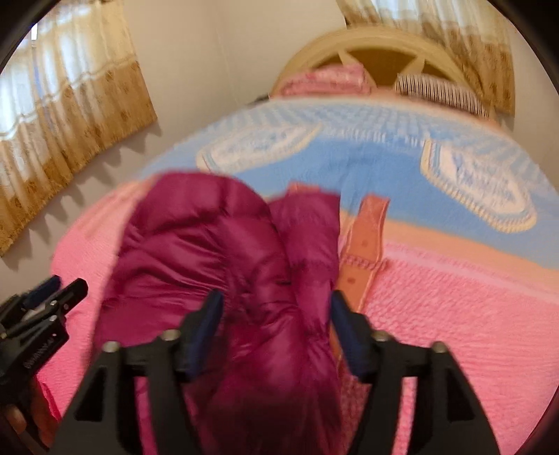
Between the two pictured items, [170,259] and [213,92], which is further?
[213,92]

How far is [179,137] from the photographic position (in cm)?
152.3

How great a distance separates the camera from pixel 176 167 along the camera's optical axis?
0.54 metres

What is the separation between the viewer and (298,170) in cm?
37.1

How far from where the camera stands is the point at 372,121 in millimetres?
551

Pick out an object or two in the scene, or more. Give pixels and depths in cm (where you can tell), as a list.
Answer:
- folded pink blanket (328,79): 98.5 cm
- striped pillow (440,91)
- headboard (381,46)

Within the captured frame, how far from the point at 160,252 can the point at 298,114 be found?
2.510 ft

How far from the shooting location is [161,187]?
0.18 m

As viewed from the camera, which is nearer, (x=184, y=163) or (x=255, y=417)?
(x=255, y=417)

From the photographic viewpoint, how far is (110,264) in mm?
290

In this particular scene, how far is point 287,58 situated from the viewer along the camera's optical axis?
133.7 cm

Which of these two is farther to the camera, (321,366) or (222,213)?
(222,213)

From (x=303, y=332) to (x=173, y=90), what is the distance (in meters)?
1.91

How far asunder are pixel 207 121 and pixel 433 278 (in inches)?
80.47

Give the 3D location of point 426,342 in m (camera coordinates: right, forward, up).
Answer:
(0.134, 0.136, -0.090)

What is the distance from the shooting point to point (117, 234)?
35.2cm

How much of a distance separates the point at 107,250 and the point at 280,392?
0.41 metres

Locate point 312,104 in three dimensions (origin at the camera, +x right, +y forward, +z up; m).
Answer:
(0.183, 0.840, 0.626)
